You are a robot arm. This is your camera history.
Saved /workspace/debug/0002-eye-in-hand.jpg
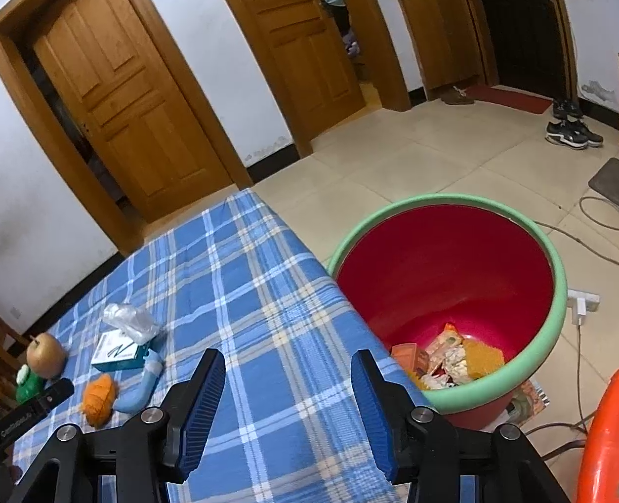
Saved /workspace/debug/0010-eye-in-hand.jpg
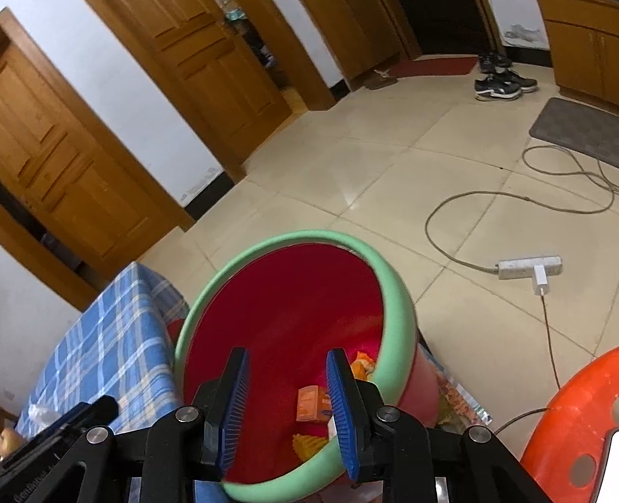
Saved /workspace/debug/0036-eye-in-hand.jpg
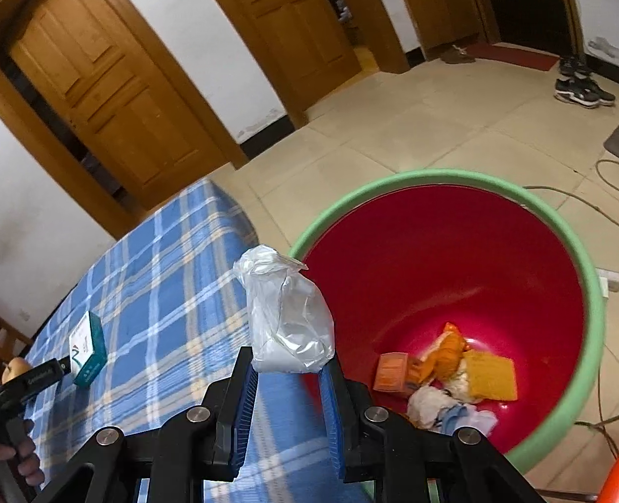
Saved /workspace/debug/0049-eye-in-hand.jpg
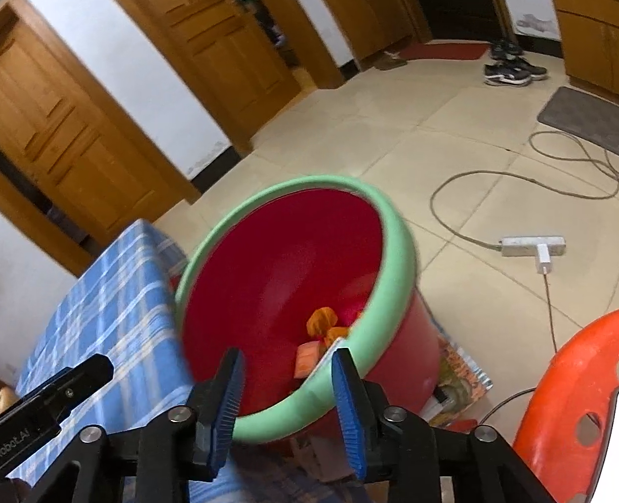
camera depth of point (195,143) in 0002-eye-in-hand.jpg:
1.8 metres
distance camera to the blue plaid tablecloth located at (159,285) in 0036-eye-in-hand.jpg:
0.3 metres
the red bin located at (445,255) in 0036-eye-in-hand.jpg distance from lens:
0.3 metres
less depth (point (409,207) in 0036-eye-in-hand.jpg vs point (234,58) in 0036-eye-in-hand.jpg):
point (409,207) in 0036-eye-in-hand.jpg
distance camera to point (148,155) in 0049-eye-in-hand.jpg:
1.6 metres
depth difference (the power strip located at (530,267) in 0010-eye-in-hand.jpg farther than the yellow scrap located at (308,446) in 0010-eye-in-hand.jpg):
0.3 metres
